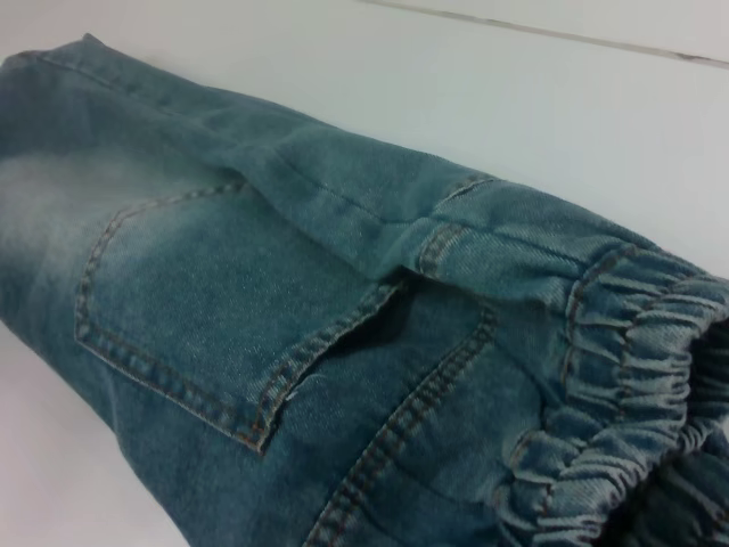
Operator: How far away from the viewer does the spot at (670, 92) sit?
A. 12.9 inches
B. 26.6 inches
C. 55.1 inches
Robot: A.
Operator: Going by depth from the camera, is the spot at (586, 144) the nearer one relative to the spot at (134, 21)?
A. No
B. Yes
Robot: B.
Operator: The spot at (75, 484) closer than 30 inches to the lens?
A. Yes
B. No
Robot: A.
Operator: Give me the range from the camera to the spot at (317, 74).
A. 4.2 inches
B. 16.5 inches
C. 8.4 inches
Robot: B.
Operator: which one is more distant the spot at (106, 27) or the spot at (513, 169)
A. the spot at (106, 27)
B. the spot at (513, 169)
Robot: A.
